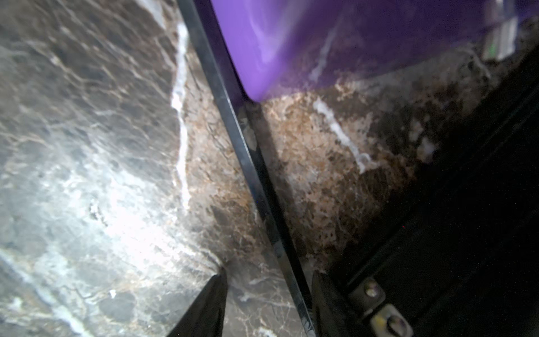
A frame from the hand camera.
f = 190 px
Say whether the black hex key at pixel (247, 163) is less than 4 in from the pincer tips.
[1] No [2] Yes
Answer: 2
